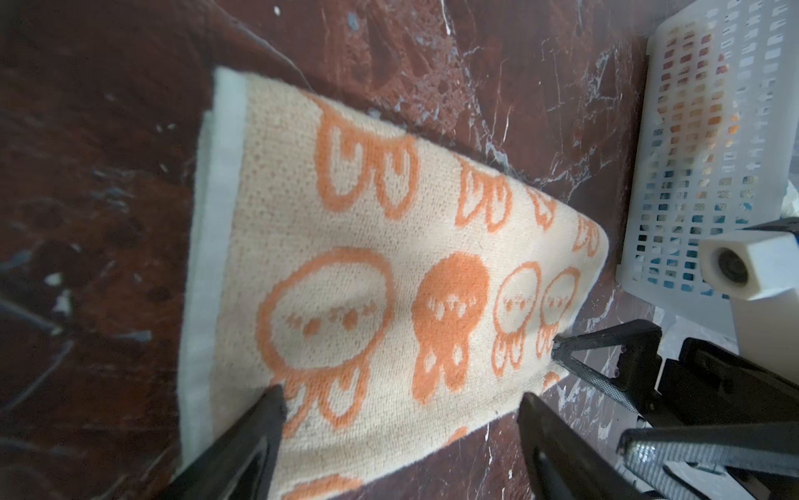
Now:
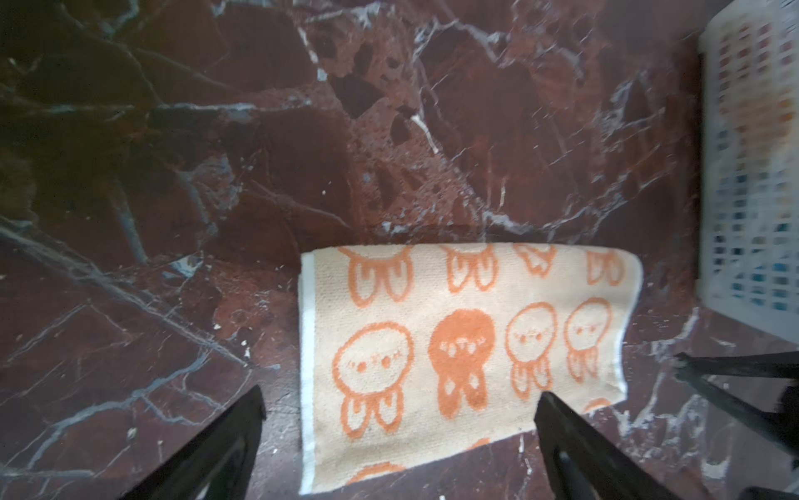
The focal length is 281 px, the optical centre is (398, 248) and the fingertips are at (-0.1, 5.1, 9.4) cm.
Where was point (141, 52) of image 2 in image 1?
out of view
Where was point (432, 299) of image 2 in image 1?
[434, 228]
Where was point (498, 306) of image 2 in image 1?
[498, 258]
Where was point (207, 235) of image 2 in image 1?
out of view
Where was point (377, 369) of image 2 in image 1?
[335, 331]
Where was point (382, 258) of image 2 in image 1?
[376, 135]
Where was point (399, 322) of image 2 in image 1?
[384, 254]
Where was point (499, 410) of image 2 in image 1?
[476, 390]
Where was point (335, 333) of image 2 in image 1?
[275, 250]
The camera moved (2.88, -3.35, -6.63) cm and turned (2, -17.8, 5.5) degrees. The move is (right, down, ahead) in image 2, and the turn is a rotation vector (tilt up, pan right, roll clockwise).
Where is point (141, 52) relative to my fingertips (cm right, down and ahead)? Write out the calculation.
In image 1: out of view, so can't triangulate
Depth ≈ 13.2 cm
Right of the camera ≈ -12.1 cm
Down from the camera ≈ -8.6 cm
From the fingertips = (right, down, depth) - fingertips = (-12.1, -8.6, 13.2) - (-0.1, 5.1, 9.4) = (-12.0, -13.7, 3.8) cm
Between the fingers? no
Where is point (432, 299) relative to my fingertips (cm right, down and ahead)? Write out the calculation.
In image 1: (434, 228)
Lens distortion: small
Corrected for the turn = (434, 228) rotated by (-2, 17.8, -5.5) degrees = (527, 228)
Shift in x = 527 - 432 = 95 px
Pixels from centre = 527 - 398 = 129 px
Depth = (focal length * move right - pixels from centre * move ahead) / shift = (281 * 2.88 - 129 * (-6.63)) / 95 = (809.28 - (-855.27)) / 95 = 1664.55 / 95 = 17.5 cm
Right of the camera ≈ 2.2 cm
Down from the camera ≈ 3.0 cm
From the fingertips = (right, down, depth) - fingertips = (2.2, 3.0, 17.5) - (-0.1, 5.1, 9.4) = (2.3, -2.1, 8.1) cm
Between the fingers? no
